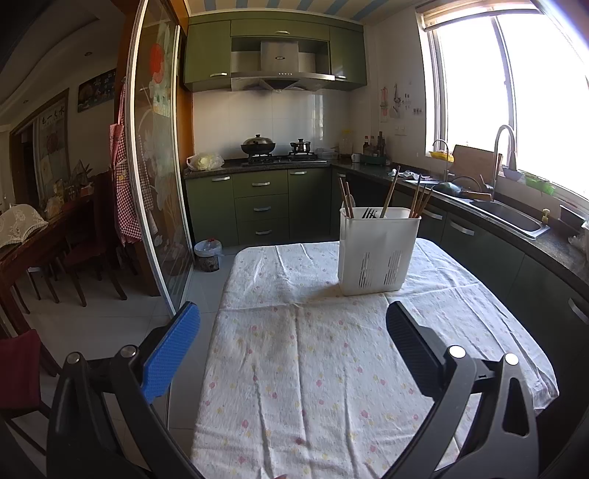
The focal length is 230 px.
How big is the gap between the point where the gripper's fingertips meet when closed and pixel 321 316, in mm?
262

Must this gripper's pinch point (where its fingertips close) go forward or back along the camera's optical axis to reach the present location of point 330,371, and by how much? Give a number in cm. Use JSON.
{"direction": "forward", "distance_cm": 13.8}

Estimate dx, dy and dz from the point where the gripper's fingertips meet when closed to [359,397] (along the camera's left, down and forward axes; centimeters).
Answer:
(-8.4, 16.0, 9.6)

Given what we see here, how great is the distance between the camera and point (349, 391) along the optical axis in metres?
0.237

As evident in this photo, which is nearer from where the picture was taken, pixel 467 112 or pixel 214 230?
pixel 467 112

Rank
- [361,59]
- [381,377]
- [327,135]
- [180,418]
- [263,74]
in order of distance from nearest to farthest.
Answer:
[381,377]
[180,418]
[263,74]
[361,59]
[327,135]

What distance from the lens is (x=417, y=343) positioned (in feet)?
0.246

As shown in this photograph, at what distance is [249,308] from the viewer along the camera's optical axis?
38.8cm

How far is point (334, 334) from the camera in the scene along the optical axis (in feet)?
1.090

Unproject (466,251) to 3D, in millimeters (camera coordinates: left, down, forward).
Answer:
(-683, 41, 695)

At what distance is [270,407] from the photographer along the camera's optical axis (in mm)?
220

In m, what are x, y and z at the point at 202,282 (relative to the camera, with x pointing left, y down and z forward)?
(0.711, 0.326, 1.670)

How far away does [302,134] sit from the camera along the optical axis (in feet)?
7.420

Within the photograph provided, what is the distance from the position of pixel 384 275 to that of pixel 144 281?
1929mm

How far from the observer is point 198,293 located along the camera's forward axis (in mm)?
1543

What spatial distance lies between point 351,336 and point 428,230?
2.700 ft

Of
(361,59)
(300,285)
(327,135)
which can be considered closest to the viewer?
(300,285)

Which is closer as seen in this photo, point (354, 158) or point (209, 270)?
point (209, 270)

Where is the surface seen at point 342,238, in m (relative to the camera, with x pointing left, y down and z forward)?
(-0.088, -0.006, 0.391)

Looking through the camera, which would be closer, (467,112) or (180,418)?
(180,418)

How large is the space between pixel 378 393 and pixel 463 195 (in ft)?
3.475

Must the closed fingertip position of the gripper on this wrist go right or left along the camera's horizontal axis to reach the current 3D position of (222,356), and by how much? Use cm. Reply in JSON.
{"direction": "left", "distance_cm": 10.2}

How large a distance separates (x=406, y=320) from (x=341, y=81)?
93.19 inches

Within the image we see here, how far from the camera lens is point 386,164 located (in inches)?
74.60

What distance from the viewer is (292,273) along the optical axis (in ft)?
1.629

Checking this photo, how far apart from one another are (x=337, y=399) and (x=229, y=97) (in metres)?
2.473

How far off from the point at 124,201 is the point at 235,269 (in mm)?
1080
